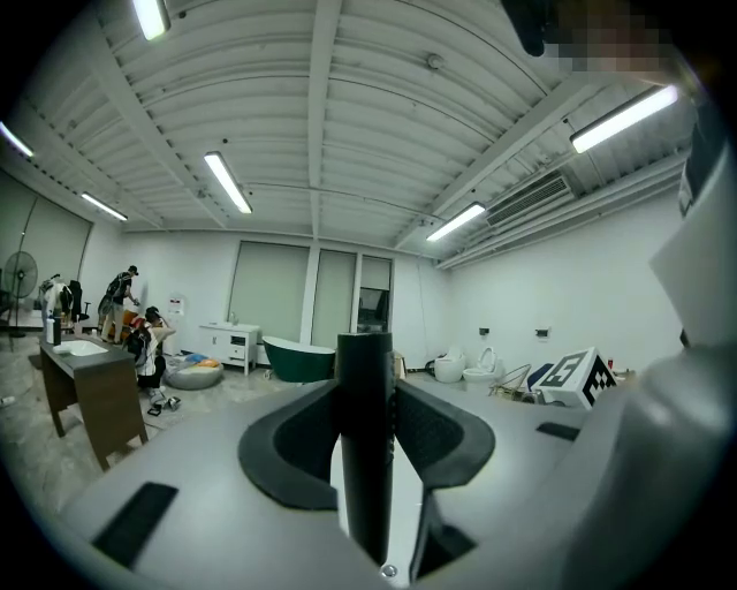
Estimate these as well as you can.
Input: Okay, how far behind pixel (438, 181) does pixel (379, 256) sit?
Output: 6.5 ft
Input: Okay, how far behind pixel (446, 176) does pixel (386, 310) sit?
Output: 7.1 ft
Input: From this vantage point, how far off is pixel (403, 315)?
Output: 12.4 ft
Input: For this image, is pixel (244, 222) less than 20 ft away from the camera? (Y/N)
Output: Y
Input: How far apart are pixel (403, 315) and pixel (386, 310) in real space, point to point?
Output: 1.3 ft
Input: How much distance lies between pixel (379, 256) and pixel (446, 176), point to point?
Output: 7.4 ft
